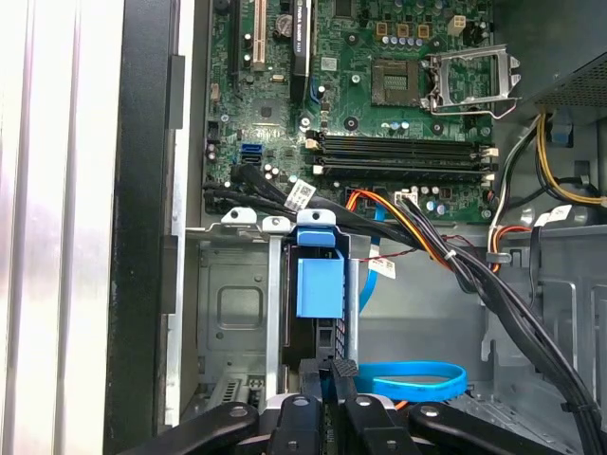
Along the viewing axis, the spot at pixel (347, 171) lies beyond the spot at pixel (387, 390) by 13.4 centimeters.
The z-distance from the camera to the drive cage located at (237, 313) is 31.6 centimeters.
The camera is separated from the spot at pixel (587, 118) by 32.6 centimeters.
The camera depth at the spot at pixel (258, 124) is 31.0 centimeters.
